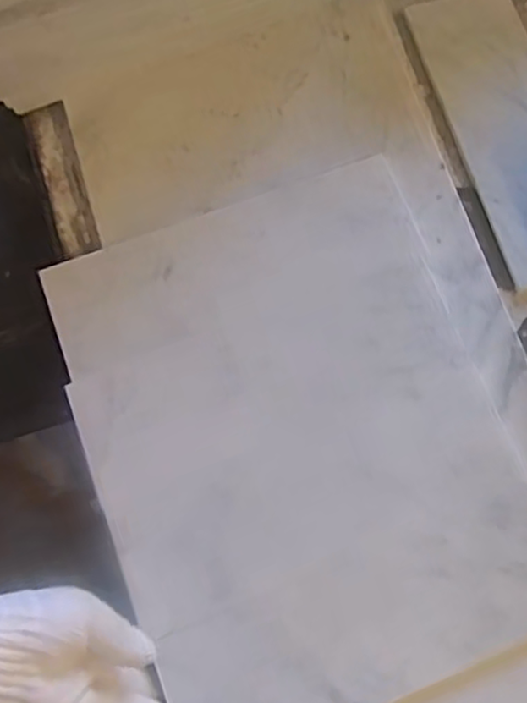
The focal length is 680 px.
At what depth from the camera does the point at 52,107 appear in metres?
0.649

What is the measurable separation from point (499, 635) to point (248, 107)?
18.87 inches

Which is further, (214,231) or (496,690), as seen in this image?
(214,231)

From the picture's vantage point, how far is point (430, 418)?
508 mm

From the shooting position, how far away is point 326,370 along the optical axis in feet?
1.757

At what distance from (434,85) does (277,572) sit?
0.449 meters

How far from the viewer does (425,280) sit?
0.539m

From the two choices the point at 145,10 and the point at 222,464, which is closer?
the point at 222,464

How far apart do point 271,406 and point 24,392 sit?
28.8 centimetres

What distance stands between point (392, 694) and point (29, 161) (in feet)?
2.092

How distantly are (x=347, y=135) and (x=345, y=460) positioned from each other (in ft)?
0.918

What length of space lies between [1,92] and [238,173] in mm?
207

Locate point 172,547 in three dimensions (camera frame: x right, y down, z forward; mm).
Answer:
(-63, 146, 504)

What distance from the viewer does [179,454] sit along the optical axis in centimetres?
53.2

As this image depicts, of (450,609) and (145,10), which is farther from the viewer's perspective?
(145,10)

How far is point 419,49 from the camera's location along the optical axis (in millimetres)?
626

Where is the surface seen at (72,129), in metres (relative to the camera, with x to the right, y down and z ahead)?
(-0.161, -0.191, 0.635)

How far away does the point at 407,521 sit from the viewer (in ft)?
1.580

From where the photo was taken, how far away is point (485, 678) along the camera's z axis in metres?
0.450

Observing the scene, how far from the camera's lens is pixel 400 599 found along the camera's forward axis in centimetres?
46.6

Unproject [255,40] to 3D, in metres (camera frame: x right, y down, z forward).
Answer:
(-0.002, -0.279, 0.638)
